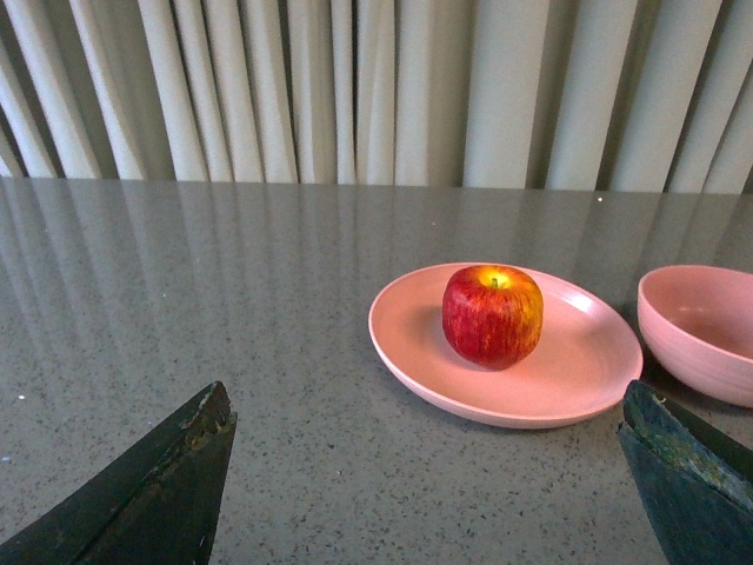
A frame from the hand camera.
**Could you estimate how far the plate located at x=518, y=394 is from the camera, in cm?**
31.5

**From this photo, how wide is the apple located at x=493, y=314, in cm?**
6.7

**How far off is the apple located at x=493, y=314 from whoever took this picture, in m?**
0.301

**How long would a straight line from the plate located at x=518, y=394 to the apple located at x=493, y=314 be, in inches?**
2.4

